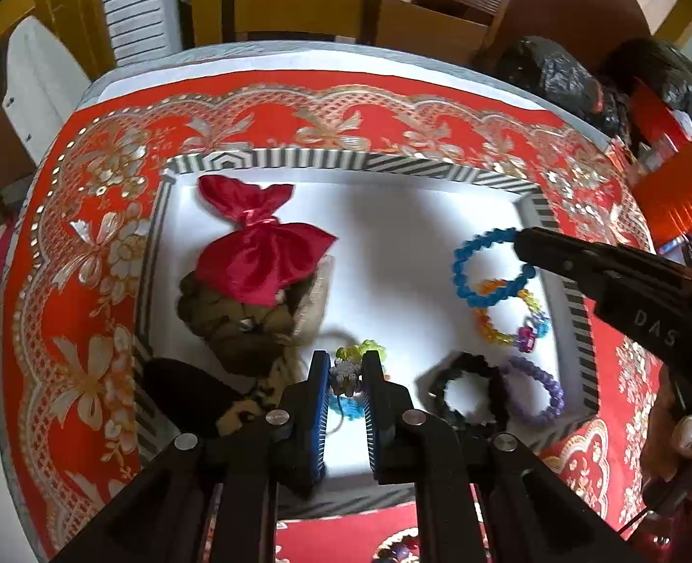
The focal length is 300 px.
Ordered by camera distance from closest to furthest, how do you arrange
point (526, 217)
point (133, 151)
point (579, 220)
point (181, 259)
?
point (181, 259) → point (133, 151) → point (526, 217) → point (579, 220)

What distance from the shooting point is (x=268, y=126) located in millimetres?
242

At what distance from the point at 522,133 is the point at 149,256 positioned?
0.459 m

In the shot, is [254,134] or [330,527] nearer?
[330,527]

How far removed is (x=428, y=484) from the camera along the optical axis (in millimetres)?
51

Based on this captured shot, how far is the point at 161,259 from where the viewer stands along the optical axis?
0.164 metres

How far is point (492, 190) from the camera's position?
246 mm

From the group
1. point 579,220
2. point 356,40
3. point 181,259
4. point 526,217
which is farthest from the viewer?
point 356,40

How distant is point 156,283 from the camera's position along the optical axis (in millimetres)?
157

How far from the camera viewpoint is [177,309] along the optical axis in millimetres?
159

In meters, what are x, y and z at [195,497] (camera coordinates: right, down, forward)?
(-0.034, 0.049, 0.048)

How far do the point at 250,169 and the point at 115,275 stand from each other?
128mm

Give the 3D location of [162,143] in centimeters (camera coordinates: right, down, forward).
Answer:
(-16.9, -12.7, 21.5)

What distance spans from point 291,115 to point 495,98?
33.1cm

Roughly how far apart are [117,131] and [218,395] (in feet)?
0.951

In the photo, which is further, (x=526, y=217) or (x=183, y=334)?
(x=526, y=217)

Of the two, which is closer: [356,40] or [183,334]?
[183,334]

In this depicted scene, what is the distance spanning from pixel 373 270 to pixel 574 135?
458 millimetres

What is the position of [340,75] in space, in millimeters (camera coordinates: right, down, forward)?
(-7, -245, 295)

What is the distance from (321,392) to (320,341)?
9.1 centimetres

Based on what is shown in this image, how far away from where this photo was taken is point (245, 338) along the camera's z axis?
14.7 cm

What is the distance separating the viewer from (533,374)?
0.651 ft

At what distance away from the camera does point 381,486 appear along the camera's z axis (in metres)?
0.147
